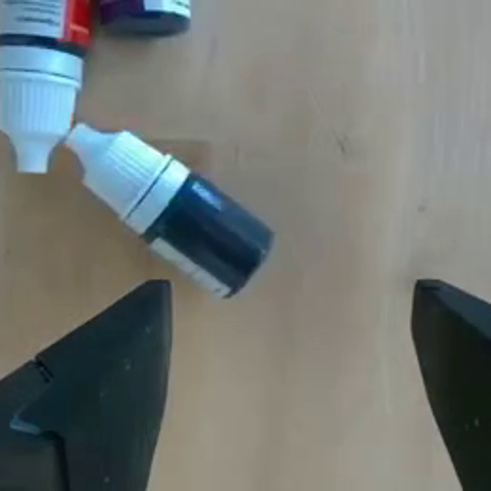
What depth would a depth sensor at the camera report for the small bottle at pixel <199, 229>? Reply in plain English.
I'd estimate 5.0 inches.

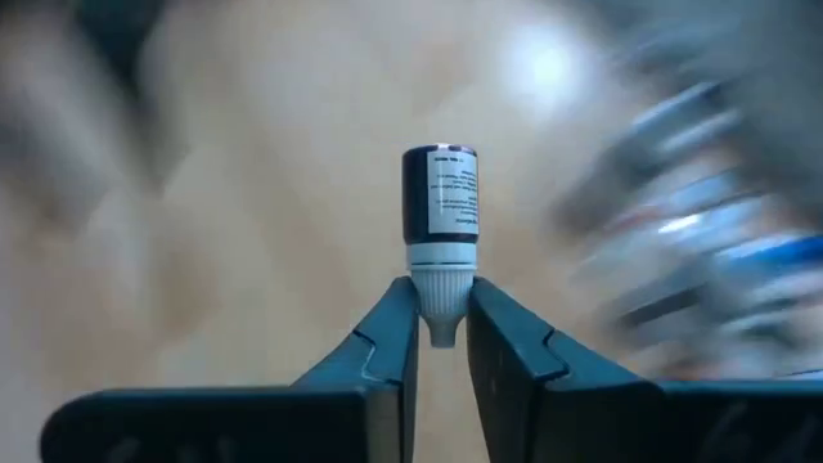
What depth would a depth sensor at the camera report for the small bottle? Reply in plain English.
I'd estimate 3.7 inches.

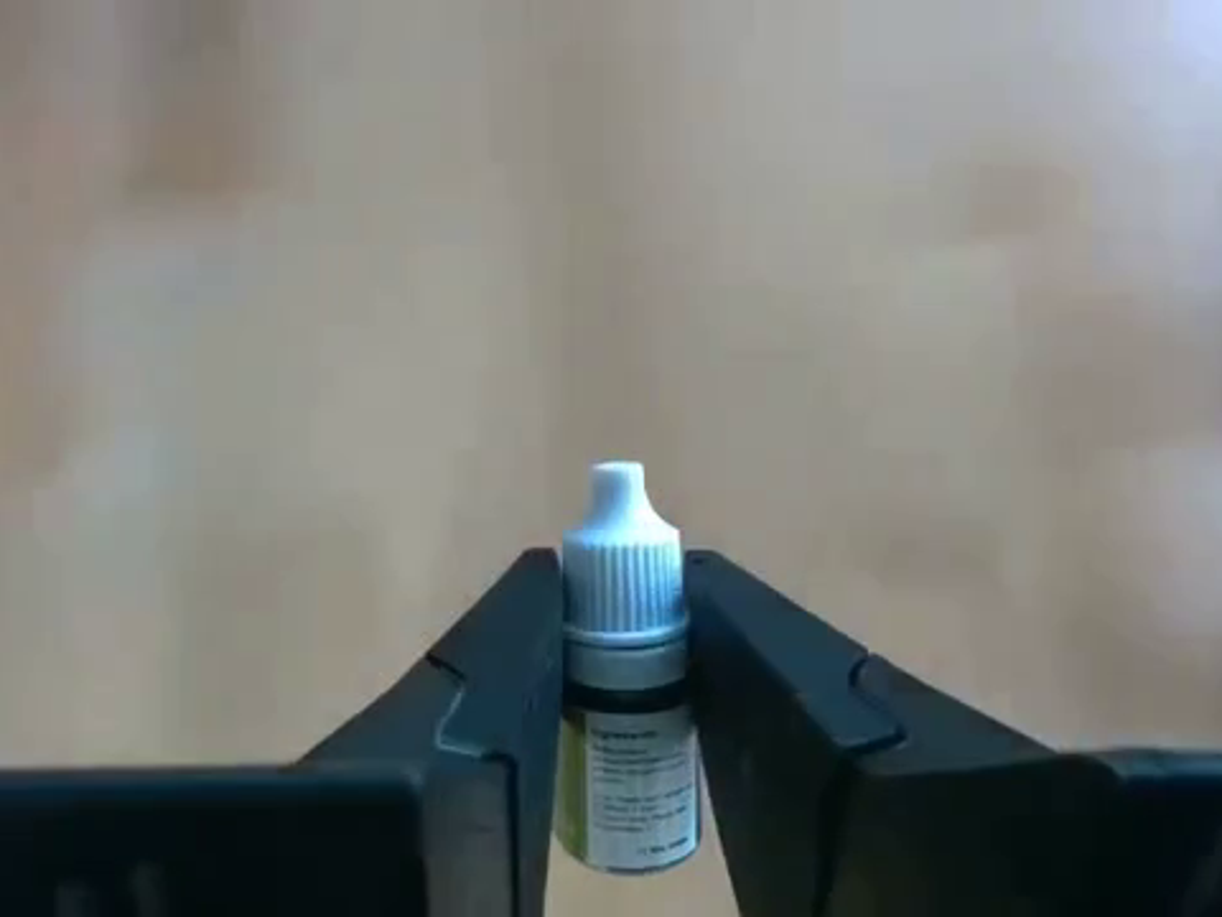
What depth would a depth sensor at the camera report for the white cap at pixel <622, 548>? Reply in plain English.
I'd estimate 3.7 inches.

